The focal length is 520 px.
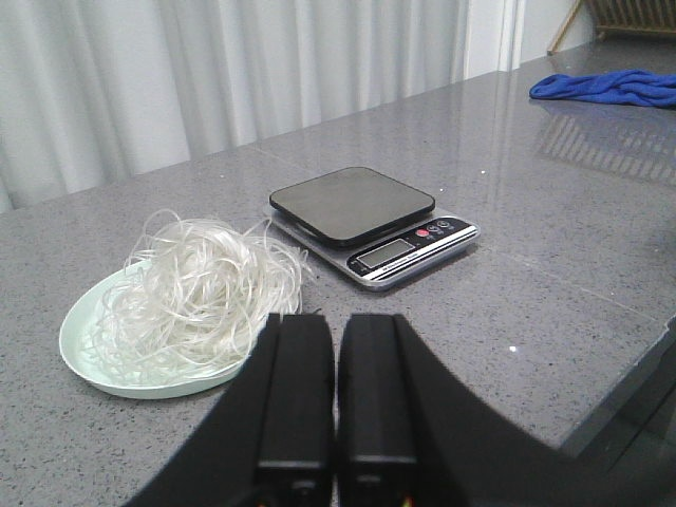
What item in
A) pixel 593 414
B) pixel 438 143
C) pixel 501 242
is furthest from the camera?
pixel 438 143

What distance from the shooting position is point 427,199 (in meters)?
0.541

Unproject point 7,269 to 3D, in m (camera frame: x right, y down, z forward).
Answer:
(-0.341, 0.041, 0.537)

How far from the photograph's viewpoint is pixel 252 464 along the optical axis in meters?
0.068

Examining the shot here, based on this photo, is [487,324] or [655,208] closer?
[487,324]

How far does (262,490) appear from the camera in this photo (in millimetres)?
68

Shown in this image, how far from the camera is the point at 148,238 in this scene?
22.75 inches

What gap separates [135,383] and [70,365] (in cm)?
5.0

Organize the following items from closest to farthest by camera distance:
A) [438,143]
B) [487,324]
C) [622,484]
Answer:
[622,484]
[487,324]
[438,143]

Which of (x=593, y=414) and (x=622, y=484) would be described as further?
(x=593, y=414)

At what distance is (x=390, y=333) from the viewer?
0.107m

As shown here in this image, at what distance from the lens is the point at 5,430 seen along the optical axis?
0.346m

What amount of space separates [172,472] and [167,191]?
66.9cm

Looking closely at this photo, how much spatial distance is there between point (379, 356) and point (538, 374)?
304mm

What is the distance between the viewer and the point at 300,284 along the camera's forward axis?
43.1cm

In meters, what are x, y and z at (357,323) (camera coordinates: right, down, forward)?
(0.004, 0.020, 0.110)

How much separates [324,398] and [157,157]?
29.94 inches

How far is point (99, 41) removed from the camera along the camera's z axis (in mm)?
703

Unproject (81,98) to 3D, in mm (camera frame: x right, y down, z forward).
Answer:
(-345, -177, 702)

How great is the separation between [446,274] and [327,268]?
11.1 centimetres

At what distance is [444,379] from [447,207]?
0.531 metres

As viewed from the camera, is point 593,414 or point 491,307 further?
point 491,307

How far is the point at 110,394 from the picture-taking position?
0.369 meters
